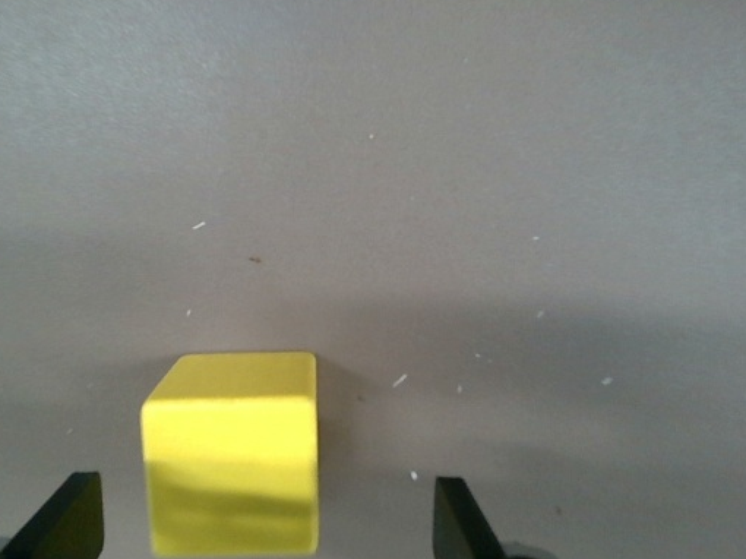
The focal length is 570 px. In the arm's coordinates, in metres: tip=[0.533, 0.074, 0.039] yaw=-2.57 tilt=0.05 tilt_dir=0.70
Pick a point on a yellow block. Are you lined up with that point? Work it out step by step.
Yellow block: at (231, 454)
Spot straight below the gripper: (273, 490)
Offset right in the picture ≈ -0.011 m
Offset up in the picture ≈ 0.013 m
Picture right, in the arm's axes = (cos(yaw), sin(yaw)) = (cos(-2.57), sin(-2.57)) = (-0.841, -0.541)
Picture up, in the arm's axes = (-sin(yaw), cos(yaw)) = (0.541, -0.841)
Move = offset right × picture right + offset up × picture up = -0.011 × (-0.841, -0.541) + 0.013 × (0.541, -0.841) = (0.016, -0.005) m
Goal = tip + move = (0.533, 0.074) + (0.016, -0.005) = (0.549, 0.069) m
Length of the move = √(0.016² + (-0.005)²) = 0.017 m
Lined up (within 0.02 m)? 0.017 < 0.02, so yes
